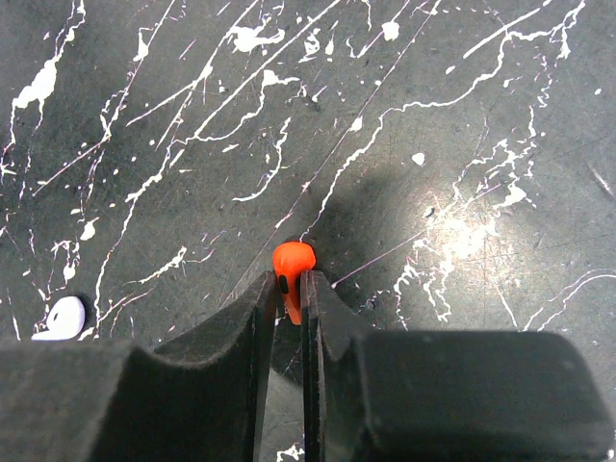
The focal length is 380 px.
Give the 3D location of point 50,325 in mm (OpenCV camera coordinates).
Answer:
(-113, 40, 165)

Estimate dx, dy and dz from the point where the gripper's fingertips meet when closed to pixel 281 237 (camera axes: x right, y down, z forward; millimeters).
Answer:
(-3, -16, 5)

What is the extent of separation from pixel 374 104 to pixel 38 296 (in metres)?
0.18

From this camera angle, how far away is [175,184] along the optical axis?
16.1 centimetres

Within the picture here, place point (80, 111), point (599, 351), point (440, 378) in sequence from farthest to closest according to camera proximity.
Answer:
point (80, 111) > point (599, 351) > point (440, 378)

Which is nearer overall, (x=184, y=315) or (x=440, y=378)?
(x=440, y=378)

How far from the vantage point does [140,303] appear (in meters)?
0.17

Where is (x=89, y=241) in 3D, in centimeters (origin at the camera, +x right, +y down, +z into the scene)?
(-10.0, 0.3, 17.1)

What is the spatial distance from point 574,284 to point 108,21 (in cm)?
21.4

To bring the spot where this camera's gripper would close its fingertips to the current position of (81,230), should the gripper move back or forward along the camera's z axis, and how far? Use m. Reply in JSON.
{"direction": "forward", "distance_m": 0.022}

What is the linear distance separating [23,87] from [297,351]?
0.17m

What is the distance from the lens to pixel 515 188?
0.14 meters

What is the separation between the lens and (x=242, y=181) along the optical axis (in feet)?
0.51

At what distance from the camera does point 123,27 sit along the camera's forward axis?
0.522 ft

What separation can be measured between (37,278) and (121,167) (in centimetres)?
7.0

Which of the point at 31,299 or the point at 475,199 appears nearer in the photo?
the point at 475,199

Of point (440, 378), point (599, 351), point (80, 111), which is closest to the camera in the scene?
point (440, 378)

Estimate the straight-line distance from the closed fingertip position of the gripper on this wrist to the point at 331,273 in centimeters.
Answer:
1.8

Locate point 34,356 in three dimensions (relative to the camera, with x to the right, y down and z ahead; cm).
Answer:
(-2.4, 1.1, 3.2)

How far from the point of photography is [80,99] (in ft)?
0.54

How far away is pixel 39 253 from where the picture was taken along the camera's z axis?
0.18 metres

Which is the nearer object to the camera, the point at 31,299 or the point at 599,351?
the point at 599,351

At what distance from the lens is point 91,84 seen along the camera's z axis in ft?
0.54

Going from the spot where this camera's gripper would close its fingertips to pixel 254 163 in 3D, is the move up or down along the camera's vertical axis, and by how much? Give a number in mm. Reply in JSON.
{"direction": "up", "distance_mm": 46}

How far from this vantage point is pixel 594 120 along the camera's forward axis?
0.13 m

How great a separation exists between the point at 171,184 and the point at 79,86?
0.202 feet
